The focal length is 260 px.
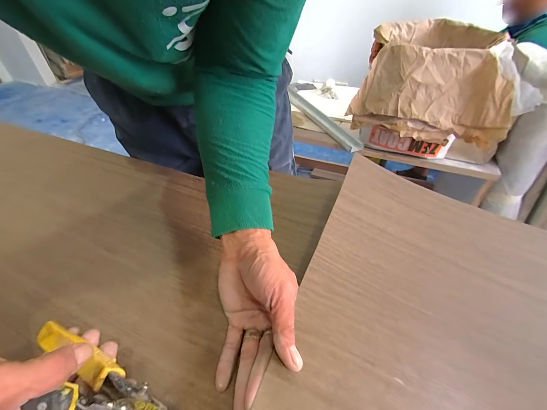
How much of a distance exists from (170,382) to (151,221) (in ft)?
0.887

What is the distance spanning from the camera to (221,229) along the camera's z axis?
318 mm

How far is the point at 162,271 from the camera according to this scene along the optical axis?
0.384m

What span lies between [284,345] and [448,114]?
0.694 m

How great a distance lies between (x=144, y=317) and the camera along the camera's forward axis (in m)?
0.329

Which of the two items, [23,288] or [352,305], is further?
[23,288]

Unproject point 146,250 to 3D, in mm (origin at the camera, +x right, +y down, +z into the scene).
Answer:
(-207, 73, 418)

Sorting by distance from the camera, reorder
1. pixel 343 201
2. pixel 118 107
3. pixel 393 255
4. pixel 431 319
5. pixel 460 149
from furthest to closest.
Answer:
pixel 460 149 > pixel 118 107 > pixel 343 201 > pixel 393 255 > pixel 431 319

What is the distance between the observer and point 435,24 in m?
0.720

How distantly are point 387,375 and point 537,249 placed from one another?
343 millimetres

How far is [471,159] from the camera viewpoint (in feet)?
2.543

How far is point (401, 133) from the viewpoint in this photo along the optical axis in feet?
2.279

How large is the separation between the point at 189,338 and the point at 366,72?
5.954ft

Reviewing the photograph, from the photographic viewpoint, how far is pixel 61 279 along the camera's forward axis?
0.373 meters

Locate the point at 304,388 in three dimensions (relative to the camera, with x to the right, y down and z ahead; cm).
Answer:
(2.9, 17.1, 23.9)

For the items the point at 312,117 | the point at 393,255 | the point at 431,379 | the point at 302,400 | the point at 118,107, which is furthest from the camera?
the point at 312,117

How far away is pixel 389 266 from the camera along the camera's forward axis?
0.344 metres

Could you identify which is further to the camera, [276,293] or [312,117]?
[312,117]

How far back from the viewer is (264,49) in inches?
11.10

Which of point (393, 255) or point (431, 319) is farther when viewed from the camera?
point (393, 255)

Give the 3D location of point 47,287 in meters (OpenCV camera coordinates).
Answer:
(-0.318, 0.116, 0.362)

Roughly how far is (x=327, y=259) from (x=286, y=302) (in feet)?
0.329

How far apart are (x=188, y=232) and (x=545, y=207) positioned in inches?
39.77
